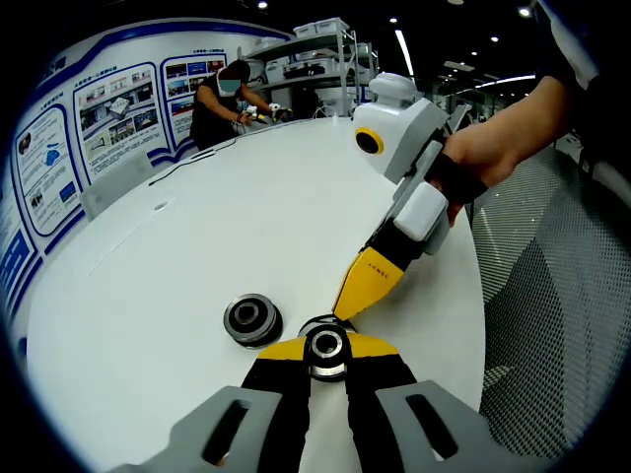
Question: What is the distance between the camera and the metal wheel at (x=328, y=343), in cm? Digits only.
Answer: 12.0

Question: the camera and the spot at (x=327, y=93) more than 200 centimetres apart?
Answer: yep

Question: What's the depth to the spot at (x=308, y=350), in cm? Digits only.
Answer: 10.2

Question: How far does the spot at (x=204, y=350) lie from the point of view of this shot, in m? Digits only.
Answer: 0.133

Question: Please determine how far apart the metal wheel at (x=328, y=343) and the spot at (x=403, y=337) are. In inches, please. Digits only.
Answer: 2.3

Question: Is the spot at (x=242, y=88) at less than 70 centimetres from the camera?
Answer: nope

